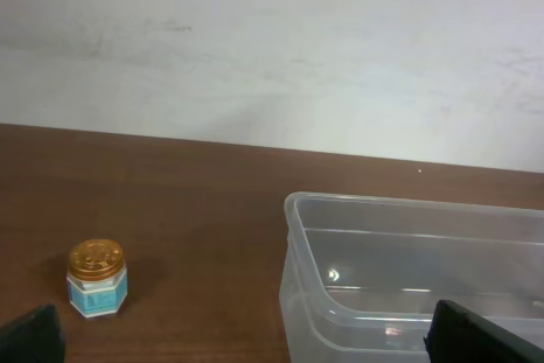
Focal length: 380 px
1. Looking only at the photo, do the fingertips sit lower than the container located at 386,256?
Yes
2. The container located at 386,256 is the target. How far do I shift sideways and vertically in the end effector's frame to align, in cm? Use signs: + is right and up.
[+12.7, -13.8]
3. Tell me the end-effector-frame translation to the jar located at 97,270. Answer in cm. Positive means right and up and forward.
[-11.0, -10.2, +15.0]
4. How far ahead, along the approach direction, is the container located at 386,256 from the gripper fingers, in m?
0.217
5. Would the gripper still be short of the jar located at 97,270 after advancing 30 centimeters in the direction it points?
No
